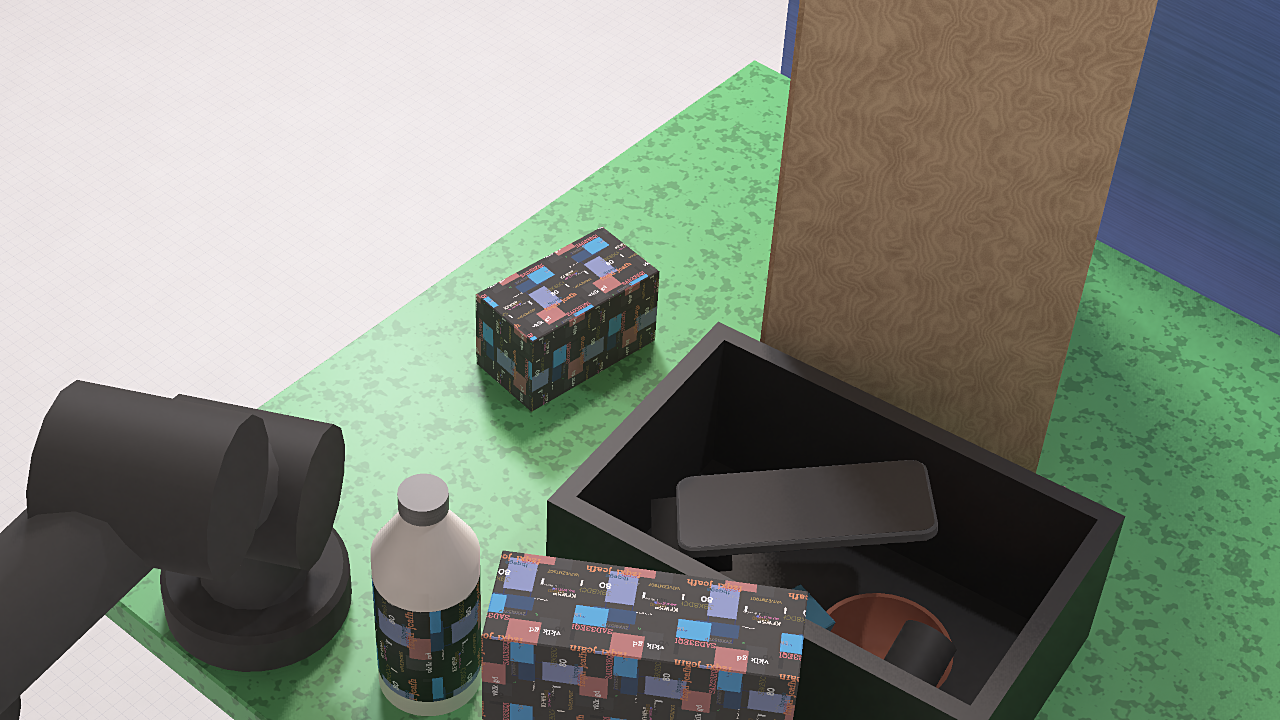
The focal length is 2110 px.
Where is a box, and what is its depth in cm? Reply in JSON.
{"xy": [566, 317], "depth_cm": 149.7}
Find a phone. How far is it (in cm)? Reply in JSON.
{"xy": [805, 509], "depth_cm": 132.4}
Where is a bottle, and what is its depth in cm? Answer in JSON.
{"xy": [427, 602], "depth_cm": 125.3}
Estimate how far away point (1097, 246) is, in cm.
168.7
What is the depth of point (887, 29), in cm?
125.7
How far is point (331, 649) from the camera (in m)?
1.36
